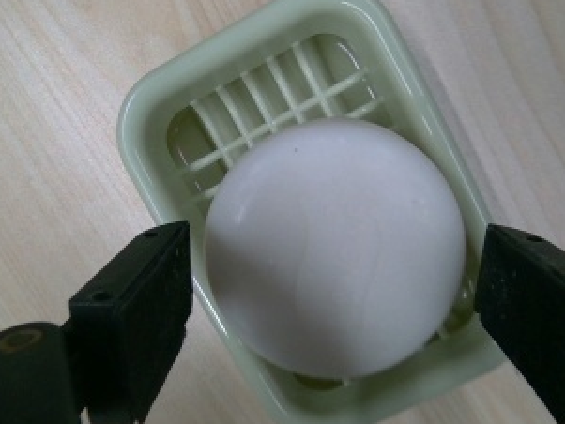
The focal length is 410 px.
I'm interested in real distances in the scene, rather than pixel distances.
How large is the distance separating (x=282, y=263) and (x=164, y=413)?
109 millimetres

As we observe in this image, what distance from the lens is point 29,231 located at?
158mm

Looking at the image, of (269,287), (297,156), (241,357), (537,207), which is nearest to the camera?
(297,156)

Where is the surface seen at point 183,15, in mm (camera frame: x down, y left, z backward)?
(-68, 35, -143)

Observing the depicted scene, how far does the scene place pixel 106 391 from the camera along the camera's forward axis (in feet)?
0.220

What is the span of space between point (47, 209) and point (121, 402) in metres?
0.113

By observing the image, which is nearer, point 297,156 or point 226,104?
point 297,156

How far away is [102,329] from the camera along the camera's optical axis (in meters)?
0.065

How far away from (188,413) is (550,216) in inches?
6.18

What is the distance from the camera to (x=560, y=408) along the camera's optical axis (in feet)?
0.223

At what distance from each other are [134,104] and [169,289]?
5.8 centimetres

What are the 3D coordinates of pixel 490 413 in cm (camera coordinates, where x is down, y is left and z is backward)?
(7.9, -8.1, -15.5)

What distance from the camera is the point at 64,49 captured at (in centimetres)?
14.8

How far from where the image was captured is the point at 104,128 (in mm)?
151

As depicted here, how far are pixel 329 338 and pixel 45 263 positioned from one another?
120 millimetres

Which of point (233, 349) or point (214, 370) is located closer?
point (233, 349)

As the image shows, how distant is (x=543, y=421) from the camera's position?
154 mm

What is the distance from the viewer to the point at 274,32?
0.362 feet

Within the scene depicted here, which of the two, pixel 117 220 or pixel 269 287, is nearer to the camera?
pixel 269 287

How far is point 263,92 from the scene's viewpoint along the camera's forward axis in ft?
0.411

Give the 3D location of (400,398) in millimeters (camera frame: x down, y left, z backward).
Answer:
(56, -35, -120)

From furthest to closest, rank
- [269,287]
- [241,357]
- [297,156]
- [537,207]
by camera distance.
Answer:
[537,207] → [241,357] → [269,287] → [297,156]
